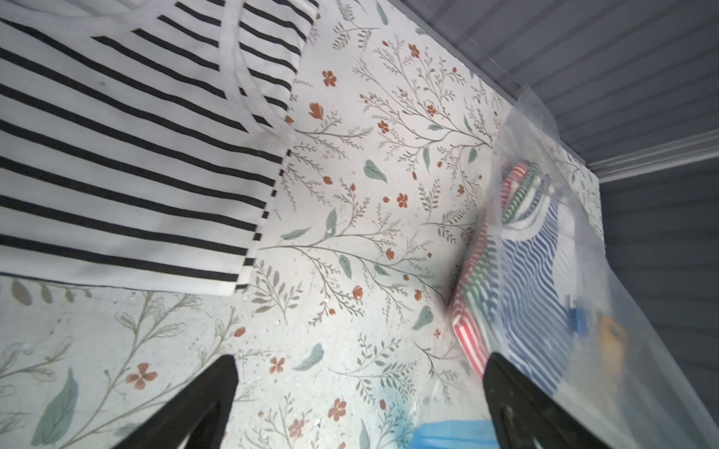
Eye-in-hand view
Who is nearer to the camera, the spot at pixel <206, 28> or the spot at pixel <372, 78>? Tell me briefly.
The spot at pixel <206, 28> is in front.
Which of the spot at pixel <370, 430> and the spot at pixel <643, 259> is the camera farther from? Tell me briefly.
The farther one is the spot at pixel <643, 259>.
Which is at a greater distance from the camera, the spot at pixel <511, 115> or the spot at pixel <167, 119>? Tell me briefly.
My answer is the spot at pixel <511, 115>.
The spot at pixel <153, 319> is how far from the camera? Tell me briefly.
The depth is 16 cm.
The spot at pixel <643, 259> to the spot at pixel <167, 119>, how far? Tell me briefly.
Estimated: 87 cm.
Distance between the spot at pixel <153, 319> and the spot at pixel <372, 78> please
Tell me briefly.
It's about 29 cm.
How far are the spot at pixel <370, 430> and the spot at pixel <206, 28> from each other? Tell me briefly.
I get 35 cm.
